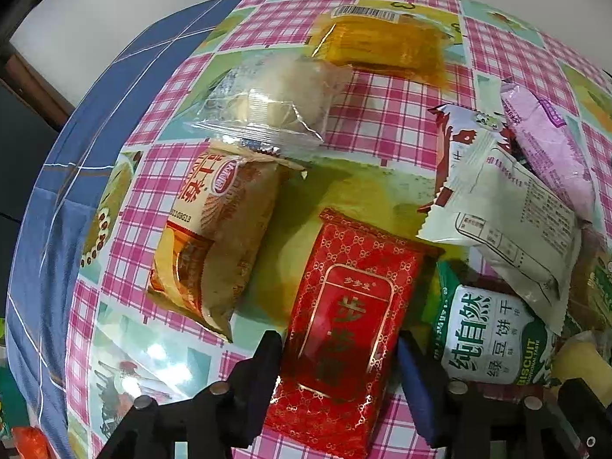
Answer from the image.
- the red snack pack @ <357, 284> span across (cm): 4.8
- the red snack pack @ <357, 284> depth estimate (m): 0.117
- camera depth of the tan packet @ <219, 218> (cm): 10.5
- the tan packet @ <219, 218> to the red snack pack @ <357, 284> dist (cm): 6.7
